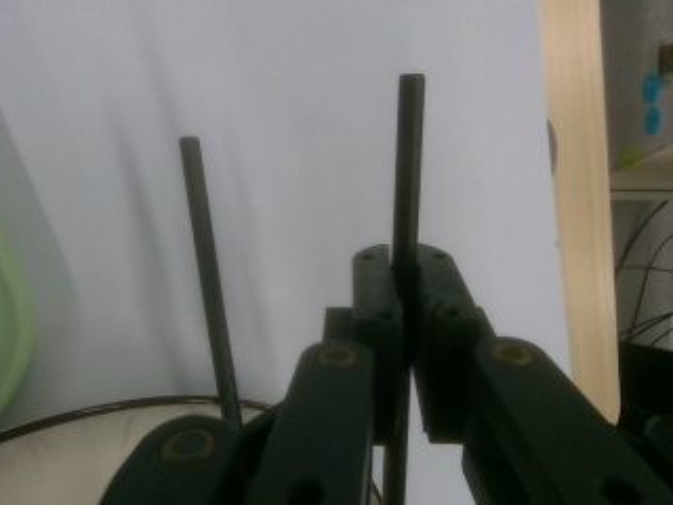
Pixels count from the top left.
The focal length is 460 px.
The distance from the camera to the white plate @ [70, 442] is 0.12 meters.
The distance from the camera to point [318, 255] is 0.17 meters.
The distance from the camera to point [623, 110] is 1.46 meters.
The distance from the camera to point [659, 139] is 1.62 meters.
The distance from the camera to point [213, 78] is 0.14 meters.
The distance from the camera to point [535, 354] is 0.07 meters.
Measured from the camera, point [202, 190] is 0.14 meters away.
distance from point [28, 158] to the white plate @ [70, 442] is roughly 0.07 meters
